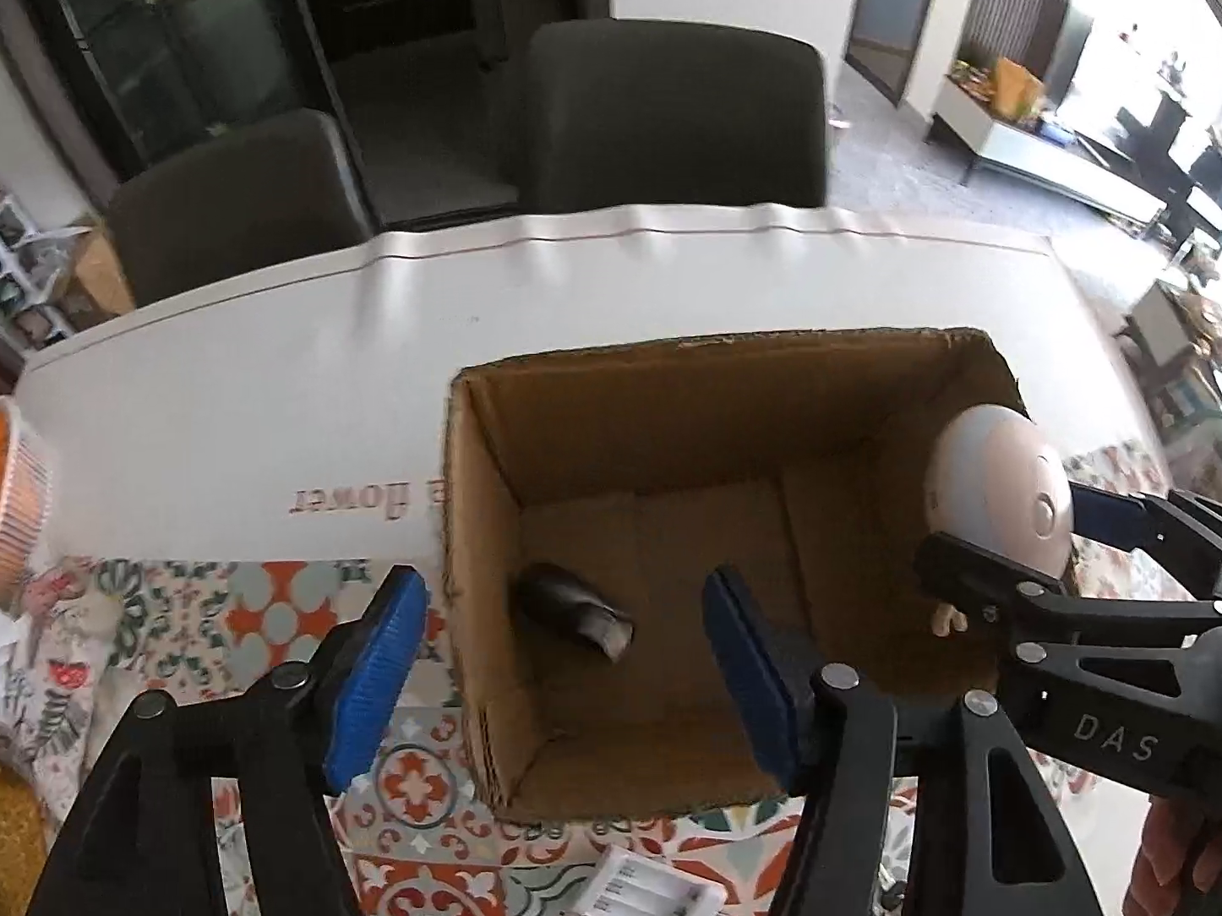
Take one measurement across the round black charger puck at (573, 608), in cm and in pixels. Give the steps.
Physical size: about 2.8 cm
Edges: (560, 636), (588, 581)
Size in the image = sqrt((588 - 560)^2 + (636 - 581)^2) = 62 px
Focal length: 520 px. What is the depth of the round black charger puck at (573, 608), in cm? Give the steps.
Distance from the camera = focal length * physical size / size in the image = 520 * 2.8 / 62 = 23.5 cm
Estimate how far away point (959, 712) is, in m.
0.059
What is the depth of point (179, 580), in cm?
30.9
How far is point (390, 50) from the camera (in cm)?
237.7
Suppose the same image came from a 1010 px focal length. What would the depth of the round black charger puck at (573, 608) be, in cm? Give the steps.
Distance from the camera = focal length * physical size / size in the image = 1010 * 2.8 / 62 = 45.6 cm
